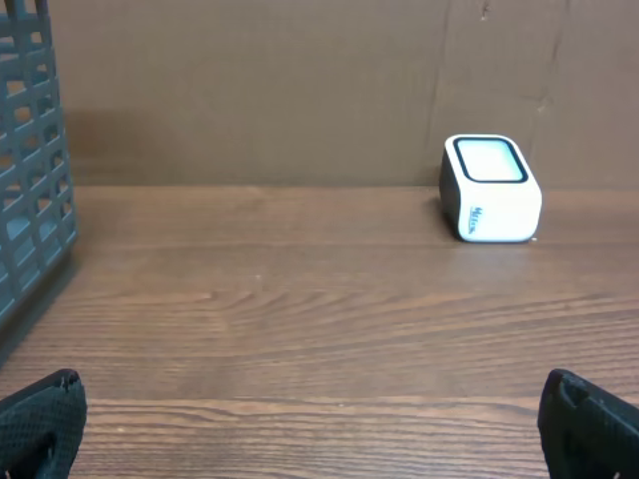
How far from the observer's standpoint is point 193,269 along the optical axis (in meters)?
0.43

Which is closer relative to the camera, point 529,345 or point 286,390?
point 286,390

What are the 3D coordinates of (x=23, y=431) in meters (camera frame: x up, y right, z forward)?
(-0.029, -0.045, 0.064)

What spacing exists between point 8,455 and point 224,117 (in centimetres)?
56.6

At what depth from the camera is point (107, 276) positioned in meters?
0.42

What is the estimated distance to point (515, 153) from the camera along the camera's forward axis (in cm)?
51.4

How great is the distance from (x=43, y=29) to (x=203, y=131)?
28.0 centimetres

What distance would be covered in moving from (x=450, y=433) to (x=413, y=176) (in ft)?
1.36

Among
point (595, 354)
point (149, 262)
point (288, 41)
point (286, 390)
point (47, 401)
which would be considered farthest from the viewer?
point (288, 41)

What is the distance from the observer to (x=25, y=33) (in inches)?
11.62

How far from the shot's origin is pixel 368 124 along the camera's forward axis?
59.1cm

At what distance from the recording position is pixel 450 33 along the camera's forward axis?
0.54 m

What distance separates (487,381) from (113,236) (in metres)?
0.41

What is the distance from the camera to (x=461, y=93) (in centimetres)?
57.2

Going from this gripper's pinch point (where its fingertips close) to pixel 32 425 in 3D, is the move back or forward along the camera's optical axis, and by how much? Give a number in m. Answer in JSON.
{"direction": "back", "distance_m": 0.029}

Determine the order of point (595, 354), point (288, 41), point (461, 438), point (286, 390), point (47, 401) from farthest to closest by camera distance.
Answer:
1. point (288, 41)
2. point (595, 354)
3. point (286, 390)
4. point (461, 438)
5. point (47, 401)

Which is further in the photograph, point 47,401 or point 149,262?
point 149,262

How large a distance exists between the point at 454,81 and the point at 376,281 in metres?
0.31

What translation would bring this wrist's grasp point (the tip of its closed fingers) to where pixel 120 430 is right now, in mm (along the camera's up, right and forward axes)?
(-89, -124, 176)

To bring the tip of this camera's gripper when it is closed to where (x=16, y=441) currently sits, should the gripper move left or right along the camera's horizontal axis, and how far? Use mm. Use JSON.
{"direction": "left", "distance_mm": 41}

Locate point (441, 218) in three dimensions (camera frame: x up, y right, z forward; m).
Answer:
(0.026, 0.151, 0.541)

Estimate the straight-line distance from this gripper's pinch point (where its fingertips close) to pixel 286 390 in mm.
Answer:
222

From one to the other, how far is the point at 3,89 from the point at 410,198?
46.0cm

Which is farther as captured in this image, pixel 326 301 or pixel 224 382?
pixel 326 301

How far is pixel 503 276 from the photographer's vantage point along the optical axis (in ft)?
1.43

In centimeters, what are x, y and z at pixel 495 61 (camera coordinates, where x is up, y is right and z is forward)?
(22.6, 22.4, 55.3)

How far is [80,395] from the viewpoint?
3.08 inches
